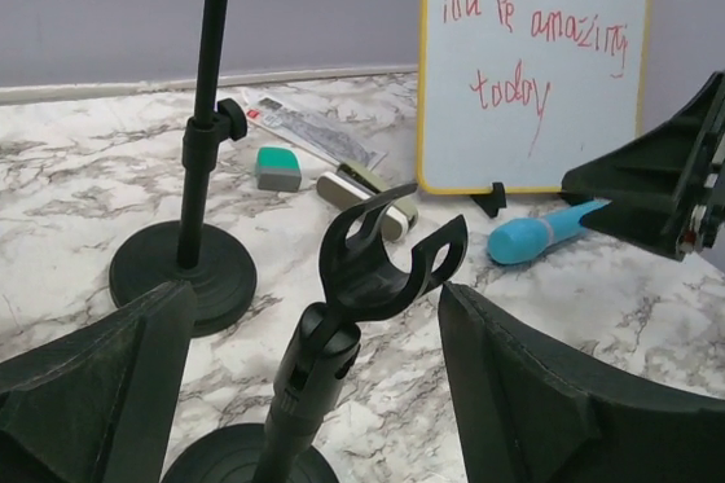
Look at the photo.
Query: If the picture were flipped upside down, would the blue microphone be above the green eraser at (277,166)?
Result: yes
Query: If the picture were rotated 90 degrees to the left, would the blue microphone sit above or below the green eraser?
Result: above
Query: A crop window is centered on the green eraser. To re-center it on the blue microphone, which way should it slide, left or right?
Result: right
